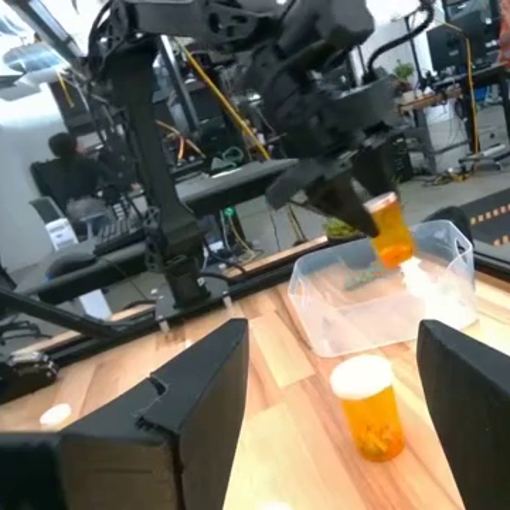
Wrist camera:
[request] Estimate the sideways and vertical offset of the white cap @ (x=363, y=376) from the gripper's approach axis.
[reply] Move 1.6 in to the right and 5.8 in down.
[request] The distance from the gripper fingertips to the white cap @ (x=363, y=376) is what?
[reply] approx 9.7 in
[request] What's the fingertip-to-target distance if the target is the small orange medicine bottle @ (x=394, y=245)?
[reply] Distance is 14.1 in.
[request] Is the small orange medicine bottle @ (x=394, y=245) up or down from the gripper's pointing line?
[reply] Go down.
